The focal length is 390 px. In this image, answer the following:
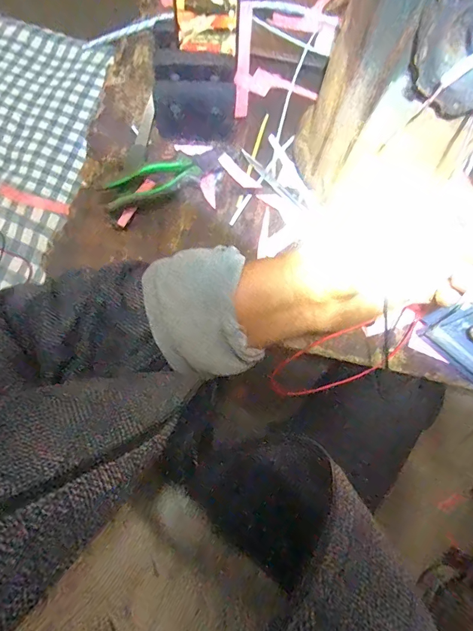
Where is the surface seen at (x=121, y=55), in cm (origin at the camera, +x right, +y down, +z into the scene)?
(-16.4, -37.0, 55.5)

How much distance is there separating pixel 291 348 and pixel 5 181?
0.625m

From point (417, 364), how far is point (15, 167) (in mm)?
761

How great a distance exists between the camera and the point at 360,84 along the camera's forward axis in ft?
1.208

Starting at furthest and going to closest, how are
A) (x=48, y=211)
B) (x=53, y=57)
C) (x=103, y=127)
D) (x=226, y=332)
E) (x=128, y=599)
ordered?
(x=53, y=57) > (x=48, y=211) > (x=103, y=127) > (x=226, y=332) > (x=128, y=599)

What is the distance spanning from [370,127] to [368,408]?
14.02 inches

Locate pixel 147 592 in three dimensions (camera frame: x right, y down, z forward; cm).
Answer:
(-4.5, 14.1, 19.8)

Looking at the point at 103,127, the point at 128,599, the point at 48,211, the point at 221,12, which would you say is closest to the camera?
the point at 128,599

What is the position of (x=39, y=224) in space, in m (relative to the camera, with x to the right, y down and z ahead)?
(-0.357, -0.166, 0.705)

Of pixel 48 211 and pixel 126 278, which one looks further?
pixel 48 211

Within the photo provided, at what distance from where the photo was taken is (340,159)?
442 millimetres

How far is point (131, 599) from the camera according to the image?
0.625 feet

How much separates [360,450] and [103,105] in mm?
592

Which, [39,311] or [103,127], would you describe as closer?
[39,311]

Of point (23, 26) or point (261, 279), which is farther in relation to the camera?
point (23, 26)

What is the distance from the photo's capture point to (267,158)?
1.757 ft

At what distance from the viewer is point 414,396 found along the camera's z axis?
533 mm

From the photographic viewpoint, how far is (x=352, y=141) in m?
0.414

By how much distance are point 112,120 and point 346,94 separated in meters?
0.314

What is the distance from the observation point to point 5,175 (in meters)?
0.727

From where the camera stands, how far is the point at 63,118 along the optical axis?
0.742 metres

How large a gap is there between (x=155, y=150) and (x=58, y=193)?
0.941 ft

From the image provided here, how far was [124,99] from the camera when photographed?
54.3 cm
